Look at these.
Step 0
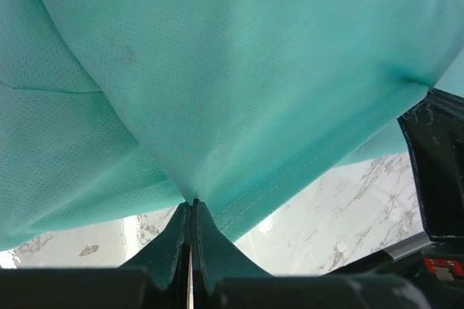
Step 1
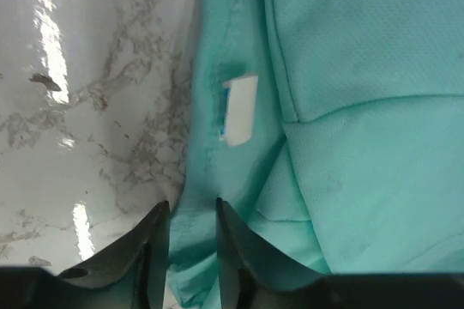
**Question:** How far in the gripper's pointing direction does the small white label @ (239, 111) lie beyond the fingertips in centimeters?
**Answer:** Approximately 1.2 cm

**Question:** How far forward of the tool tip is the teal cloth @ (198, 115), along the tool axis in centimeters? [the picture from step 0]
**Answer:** Approximately 2.6 cm

